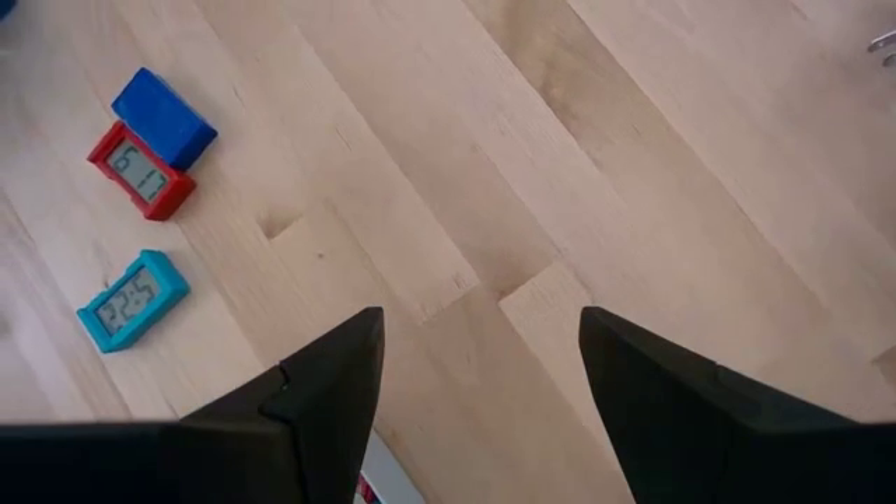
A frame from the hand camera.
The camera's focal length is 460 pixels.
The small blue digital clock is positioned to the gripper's left.
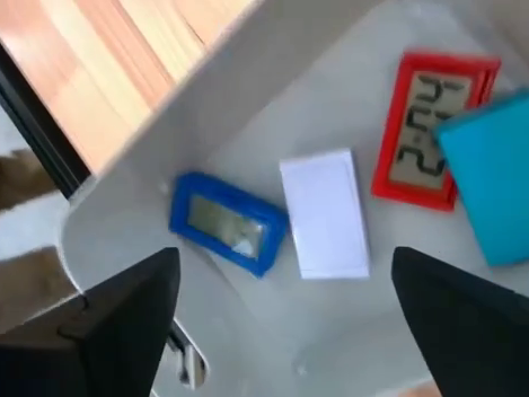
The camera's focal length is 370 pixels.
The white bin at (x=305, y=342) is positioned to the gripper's right.
